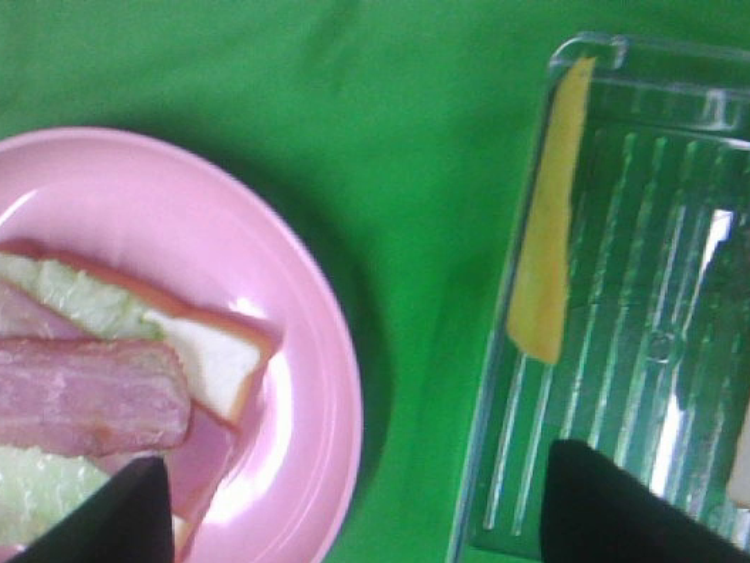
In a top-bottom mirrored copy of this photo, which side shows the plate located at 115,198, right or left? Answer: left
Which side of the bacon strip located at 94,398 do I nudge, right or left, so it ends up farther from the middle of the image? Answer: right
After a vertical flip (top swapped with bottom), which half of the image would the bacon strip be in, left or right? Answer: left
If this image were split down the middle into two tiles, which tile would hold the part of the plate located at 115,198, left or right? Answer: left
